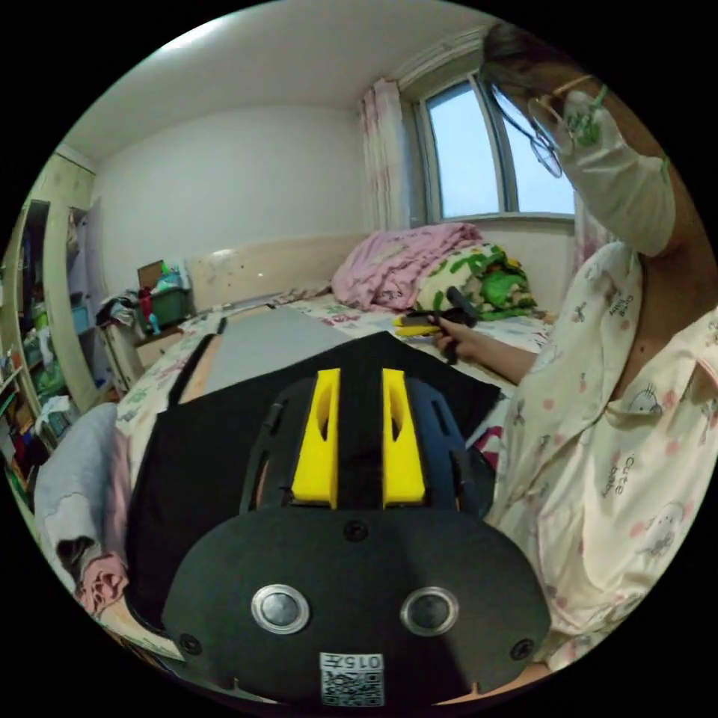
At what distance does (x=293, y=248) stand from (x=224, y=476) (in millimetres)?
2601

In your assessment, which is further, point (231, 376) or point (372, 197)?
point (372, 197)

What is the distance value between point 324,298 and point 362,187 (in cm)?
195.1

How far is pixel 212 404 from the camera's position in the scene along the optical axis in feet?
1.405

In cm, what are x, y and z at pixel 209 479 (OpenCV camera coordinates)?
(-23.9, 17.8, 25.2)

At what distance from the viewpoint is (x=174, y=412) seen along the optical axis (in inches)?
15.79

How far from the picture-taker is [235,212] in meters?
1.799

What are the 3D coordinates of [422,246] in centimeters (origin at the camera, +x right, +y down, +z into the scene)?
(38.8, -75.6, 116.4)

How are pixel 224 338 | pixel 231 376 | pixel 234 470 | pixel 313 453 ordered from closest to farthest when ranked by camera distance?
pixel 313 453, pixel 234 470, pixel 231 376, pixel 224 338

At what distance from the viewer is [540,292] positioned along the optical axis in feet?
3.628

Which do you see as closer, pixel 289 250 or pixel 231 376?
pixel 231 376

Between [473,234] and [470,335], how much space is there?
1.180 m

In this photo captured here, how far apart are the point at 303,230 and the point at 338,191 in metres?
0.740

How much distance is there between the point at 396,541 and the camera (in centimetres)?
4.2

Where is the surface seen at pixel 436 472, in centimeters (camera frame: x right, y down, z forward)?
(2.7, 3.7, 6.6)

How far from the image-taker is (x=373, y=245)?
5.041ft

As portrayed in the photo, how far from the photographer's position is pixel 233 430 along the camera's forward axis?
35.3 cm

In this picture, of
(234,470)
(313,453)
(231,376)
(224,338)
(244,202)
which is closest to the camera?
(313,453)

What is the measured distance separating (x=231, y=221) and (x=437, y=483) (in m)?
2.913

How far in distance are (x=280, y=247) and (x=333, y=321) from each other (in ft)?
6.042

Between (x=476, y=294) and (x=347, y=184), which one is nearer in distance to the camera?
(x=476, y=294)

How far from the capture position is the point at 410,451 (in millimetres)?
74

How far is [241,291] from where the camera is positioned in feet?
6.905
